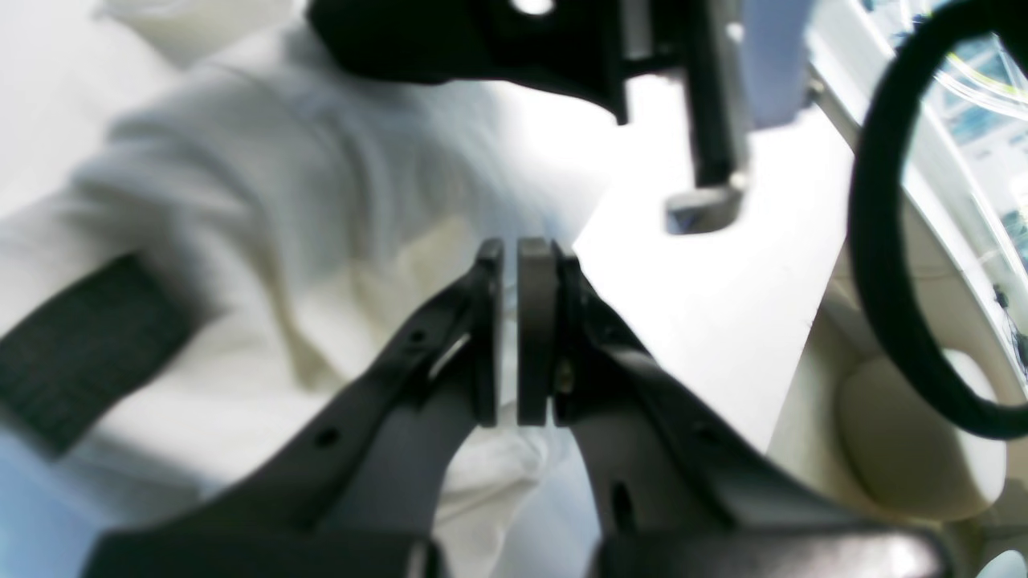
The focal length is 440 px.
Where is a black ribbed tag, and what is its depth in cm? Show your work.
Position in the image: (81, 352)
Endpoints: (46, 302), (125, 394)
Span in the image = √((125 - 46)² + (394 - 302)²) = 121 px
Physical span ≈ 3.6 cm
Distance = focal length · physical span / span in the image = 440 · 3.6 / 121 = 13.1 cm
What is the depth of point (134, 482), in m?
0.129
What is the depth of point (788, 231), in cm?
33.8
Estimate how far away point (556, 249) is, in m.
0.108
